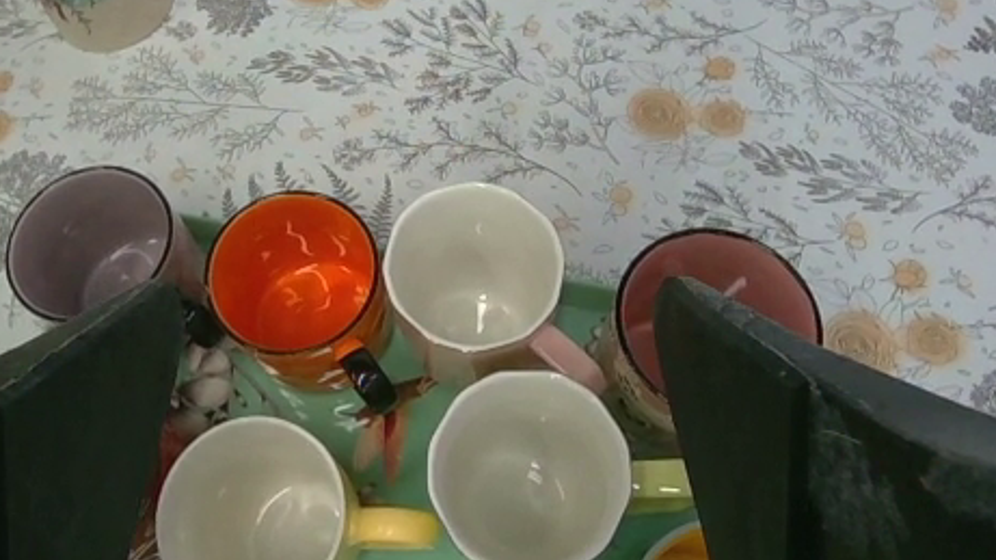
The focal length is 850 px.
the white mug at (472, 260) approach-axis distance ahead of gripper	0.17 m
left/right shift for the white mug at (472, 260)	right: 0.03 m
